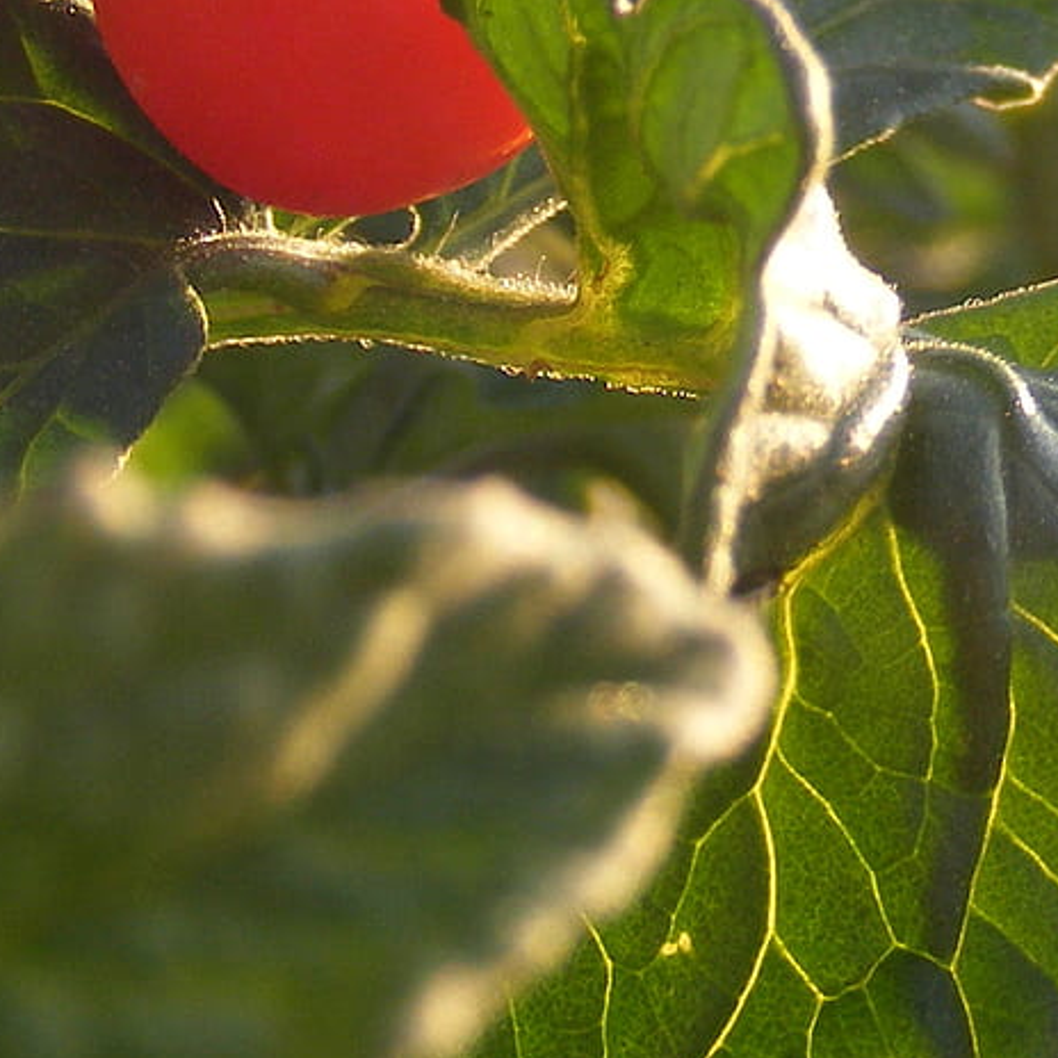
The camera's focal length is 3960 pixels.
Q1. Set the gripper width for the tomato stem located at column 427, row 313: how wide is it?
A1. Probably around 0.2 inches.

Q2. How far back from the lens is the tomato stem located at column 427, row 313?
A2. Looks like 7.6 inches.

